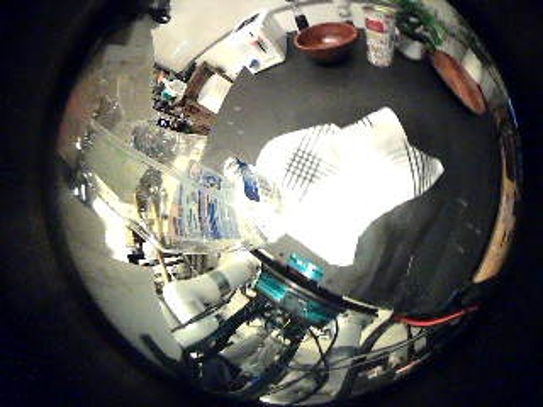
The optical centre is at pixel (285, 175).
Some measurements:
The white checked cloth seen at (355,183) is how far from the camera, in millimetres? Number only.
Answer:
211
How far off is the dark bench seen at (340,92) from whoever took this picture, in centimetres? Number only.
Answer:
28.8
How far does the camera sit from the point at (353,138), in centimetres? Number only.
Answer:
20.5
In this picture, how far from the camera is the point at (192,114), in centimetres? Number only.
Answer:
93.7
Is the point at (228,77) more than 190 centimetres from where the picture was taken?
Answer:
nope
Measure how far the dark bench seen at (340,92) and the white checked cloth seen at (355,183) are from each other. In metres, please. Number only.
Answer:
0.243
